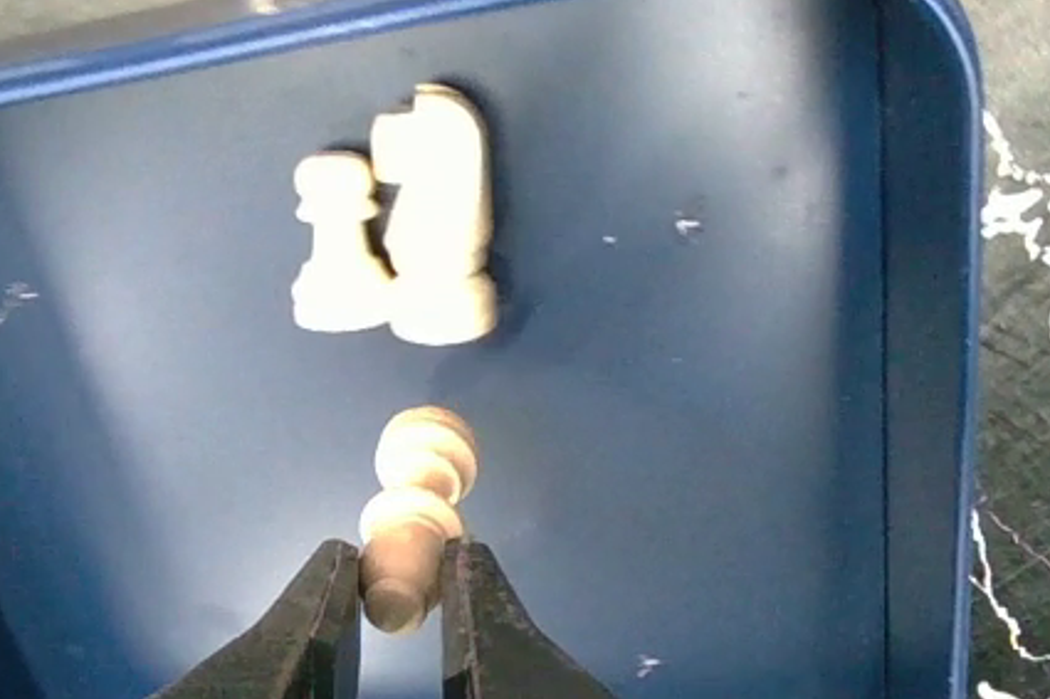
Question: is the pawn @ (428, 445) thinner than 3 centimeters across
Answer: Yep

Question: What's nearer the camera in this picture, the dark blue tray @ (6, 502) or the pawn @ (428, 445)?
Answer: The pawn

